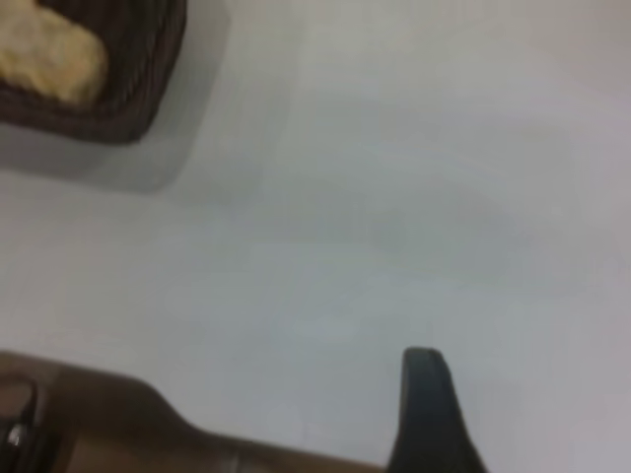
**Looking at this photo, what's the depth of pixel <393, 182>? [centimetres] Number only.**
47.0

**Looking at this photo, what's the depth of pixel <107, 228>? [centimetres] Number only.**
45.6

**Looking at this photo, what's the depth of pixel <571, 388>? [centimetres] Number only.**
41.3

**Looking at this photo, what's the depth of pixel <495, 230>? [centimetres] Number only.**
45.5

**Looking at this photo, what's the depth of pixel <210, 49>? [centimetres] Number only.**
51.5

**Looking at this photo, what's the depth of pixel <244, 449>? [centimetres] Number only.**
39.8

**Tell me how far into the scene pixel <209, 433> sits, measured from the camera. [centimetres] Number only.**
40.2

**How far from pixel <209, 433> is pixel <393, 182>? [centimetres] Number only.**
22.9

